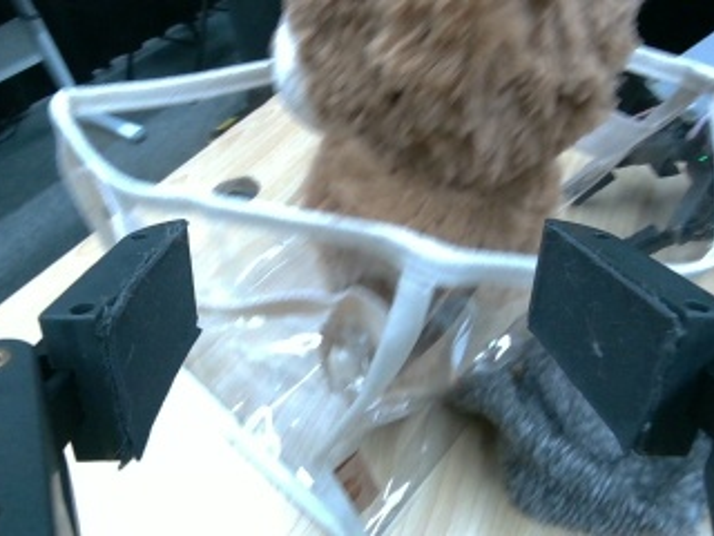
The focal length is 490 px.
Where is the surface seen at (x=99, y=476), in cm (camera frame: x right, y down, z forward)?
(-16.1, 13.1, 29.4)

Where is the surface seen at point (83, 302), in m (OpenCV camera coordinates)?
(-0.041, 0.005, 0.071)

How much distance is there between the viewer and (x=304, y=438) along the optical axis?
30.6 centimetres

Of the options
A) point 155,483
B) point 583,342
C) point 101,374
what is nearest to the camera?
point 101,374

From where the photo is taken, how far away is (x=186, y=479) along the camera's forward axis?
0.292m

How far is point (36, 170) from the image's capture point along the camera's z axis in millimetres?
1665

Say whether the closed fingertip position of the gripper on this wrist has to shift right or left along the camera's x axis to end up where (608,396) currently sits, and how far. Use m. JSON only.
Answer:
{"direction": "right", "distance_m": 0.045}

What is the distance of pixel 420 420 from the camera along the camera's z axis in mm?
309

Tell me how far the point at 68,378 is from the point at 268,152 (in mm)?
477

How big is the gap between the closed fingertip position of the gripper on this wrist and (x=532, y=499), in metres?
0.227

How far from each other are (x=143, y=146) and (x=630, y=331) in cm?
188.6

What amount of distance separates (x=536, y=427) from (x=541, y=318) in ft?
0.611

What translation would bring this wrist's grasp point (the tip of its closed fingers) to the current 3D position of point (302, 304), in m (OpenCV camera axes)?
(-0.041, 0.032, 0.257)

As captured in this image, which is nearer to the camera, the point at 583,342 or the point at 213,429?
the point at 583,342

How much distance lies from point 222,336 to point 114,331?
0.969 ft

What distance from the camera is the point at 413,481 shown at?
0.941 feet

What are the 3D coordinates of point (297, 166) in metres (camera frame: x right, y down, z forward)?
(-0.062, -0.106, 0.504)

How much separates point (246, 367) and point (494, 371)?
16.6cm

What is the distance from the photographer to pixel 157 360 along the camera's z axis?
0.087m

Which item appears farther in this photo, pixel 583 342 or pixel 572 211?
pixel 572 211

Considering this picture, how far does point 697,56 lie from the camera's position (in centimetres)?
32.2

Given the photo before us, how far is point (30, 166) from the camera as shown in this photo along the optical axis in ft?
5.541

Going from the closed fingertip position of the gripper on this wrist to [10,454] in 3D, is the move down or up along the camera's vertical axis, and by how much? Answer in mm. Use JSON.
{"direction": "down", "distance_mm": 25}

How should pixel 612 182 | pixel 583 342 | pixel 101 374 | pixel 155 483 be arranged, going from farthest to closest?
pixel 612 182 > pixel 155 483 > pixel 583 342 > pixel 101 374

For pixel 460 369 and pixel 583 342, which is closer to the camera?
pixel 583 342

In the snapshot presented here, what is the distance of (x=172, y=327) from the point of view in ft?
0.305

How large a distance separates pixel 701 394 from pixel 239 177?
0.468 metres
